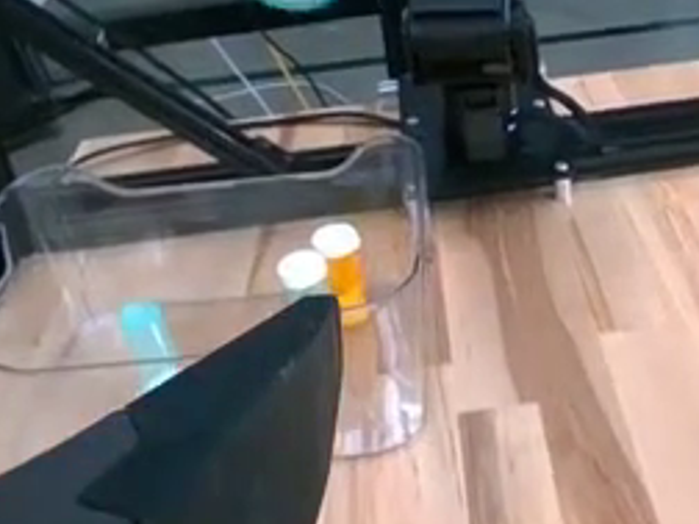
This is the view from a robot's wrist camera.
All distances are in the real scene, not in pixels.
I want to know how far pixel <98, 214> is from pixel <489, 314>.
approx. 30.1 centimetres
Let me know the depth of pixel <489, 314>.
approx. 56.4 centimetres
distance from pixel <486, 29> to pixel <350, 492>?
approx. 31.4 centimetres
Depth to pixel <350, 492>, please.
approx. 47.3 centimetres
